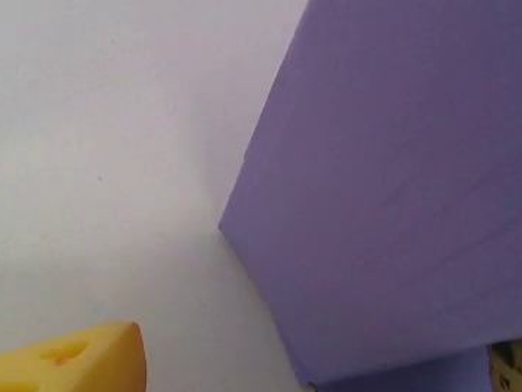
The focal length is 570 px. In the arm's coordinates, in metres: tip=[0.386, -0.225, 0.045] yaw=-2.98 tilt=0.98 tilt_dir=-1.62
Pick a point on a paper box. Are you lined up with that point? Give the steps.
Paper box: at (518, 132)
Spot straight below the gripper: (323, 350)
Error right in the picture: about -0.003 m
Error up in the picture: about 0.009 m
Picture right, in the arm's axes = (cos(yaw), sin(yaw)) = (cos(-2.98), sin(-2.98)) = (-0.987, -0.161)
Picture up, in the arm's axes = (-sin(yaw), cos(yaw)) = (0.161, -0.987)
Move = error right * picture right + error up * picture up = -0.003 * (-0.987, -0.161) + 0.009 * (0.161, -0.987) = (0.004, -0.008) m
Goal = tip + move = (0.386, -0.225) + (0.004, -0.008) = (0.390, -0.233) m
Length of the move = sqrt(0.004^2 + (-0.008)^2) = 0.009 m
Lined up (within 0.02 m)? 0.009 < 0.02, so yes
